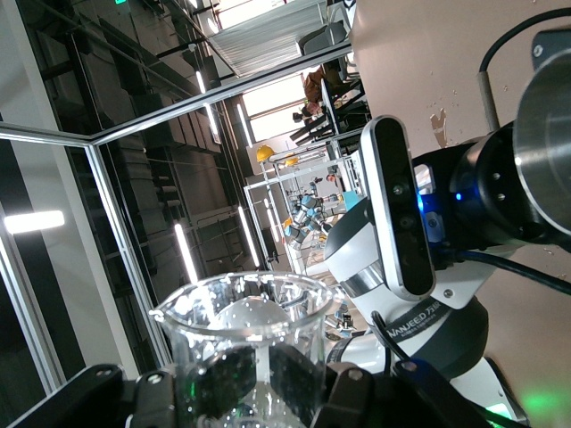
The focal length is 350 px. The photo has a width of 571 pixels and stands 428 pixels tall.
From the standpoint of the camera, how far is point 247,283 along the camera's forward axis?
0.136 metres

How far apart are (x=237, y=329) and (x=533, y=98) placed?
193mm

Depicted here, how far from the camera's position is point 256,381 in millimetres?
96

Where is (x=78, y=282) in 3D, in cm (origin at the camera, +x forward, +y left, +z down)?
(253.0, 154.0, 49.4)

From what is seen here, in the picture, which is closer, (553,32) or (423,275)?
(423,275)

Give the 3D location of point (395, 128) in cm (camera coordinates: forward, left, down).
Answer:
(18.1, -5.7, -4.5)

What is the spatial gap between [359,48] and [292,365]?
125.2cm

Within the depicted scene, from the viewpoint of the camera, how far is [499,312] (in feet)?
2.032

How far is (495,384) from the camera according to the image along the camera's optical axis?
2.251 ft

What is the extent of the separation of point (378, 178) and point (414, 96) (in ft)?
2.148

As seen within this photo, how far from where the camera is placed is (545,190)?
0.485 feet

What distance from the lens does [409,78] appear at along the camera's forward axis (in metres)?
0.743

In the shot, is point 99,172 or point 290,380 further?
point 99,172

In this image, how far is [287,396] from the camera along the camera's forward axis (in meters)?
0.095

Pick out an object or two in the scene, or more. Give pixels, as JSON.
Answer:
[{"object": "wet beaker", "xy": [246, 343]}]

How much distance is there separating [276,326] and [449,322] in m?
0.184

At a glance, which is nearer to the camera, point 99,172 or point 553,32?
point 553,32

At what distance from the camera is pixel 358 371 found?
0.368 ft
